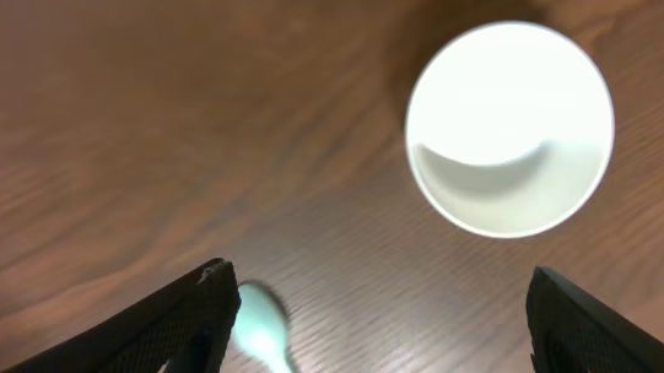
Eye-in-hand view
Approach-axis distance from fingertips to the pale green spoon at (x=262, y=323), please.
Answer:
4.8 inches.
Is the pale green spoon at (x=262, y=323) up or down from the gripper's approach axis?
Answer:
Down.
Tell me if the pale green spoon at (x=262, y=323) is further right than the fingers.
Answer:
No.
